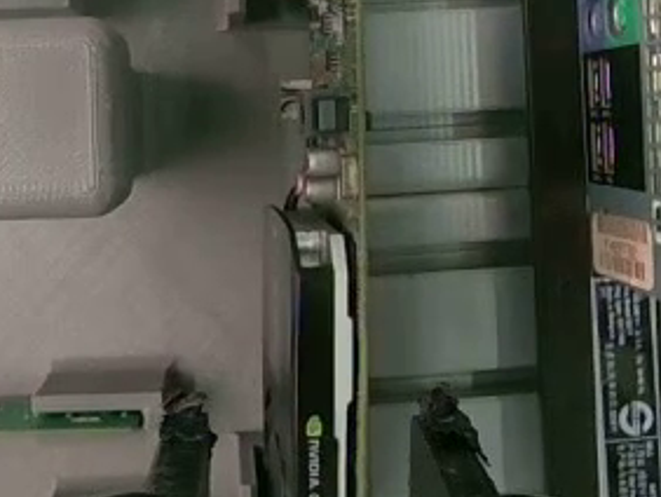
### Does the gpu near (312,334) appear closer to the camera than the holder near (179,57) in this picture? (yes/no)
Yes.

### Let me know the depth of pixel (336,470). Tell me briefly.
Around 20.7 cm.

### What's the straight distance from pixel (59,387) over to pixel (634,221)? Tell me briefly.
Around 16.1 cm.

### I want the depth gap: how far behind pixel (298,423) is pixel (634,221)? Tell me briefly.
3.7 cm, approximately.

